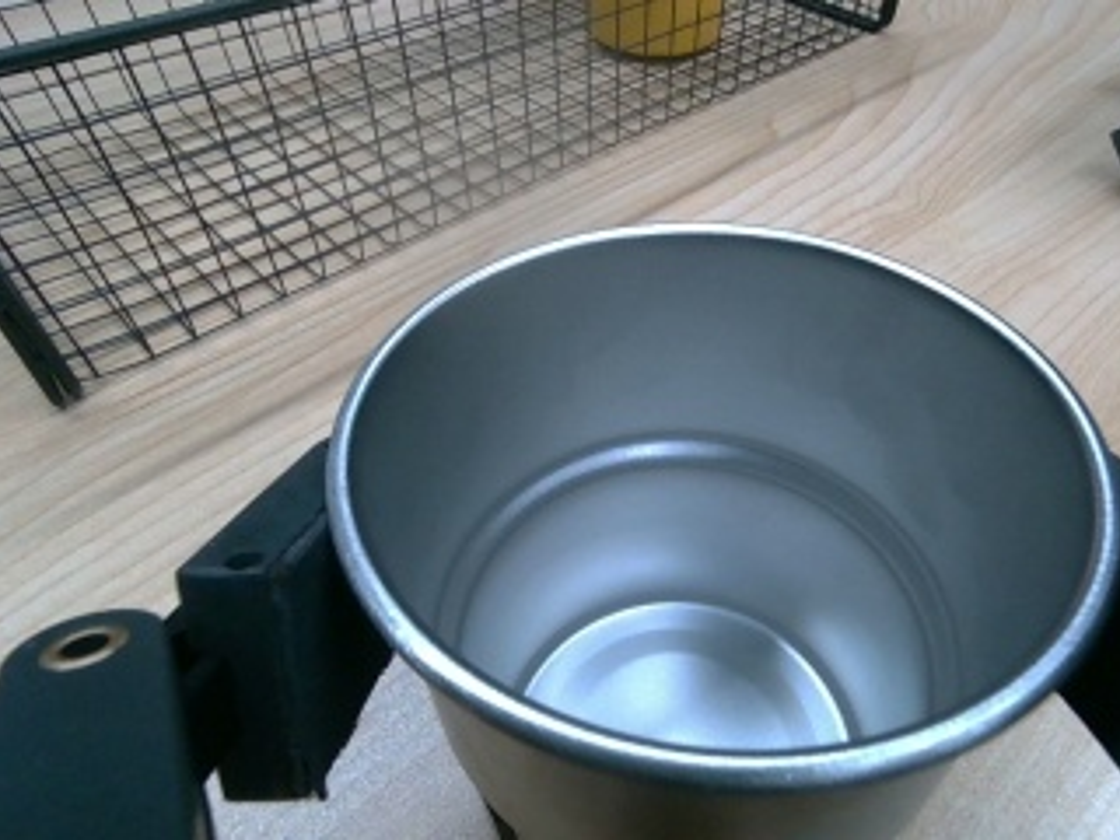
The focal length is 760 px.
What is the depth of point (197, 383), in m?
0.201
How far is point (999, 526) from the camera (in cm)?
8.5
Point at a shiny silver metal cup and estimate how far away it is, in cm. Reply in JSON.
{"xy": [722, 512], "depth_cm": 12.2}
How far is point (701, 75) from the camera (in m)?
0.327
